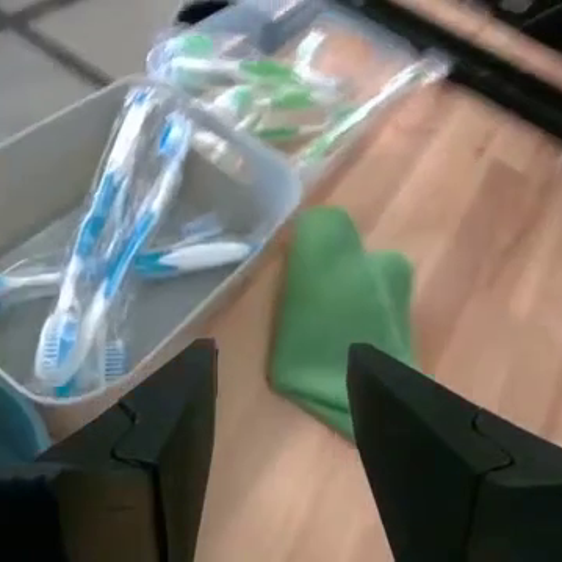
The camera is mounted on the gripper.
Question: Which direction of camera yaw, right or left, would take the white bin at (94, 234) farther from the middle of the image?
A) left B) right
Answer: B

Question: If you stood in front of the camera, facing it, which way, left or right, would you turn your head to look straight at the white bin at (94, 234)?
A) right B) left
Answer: A

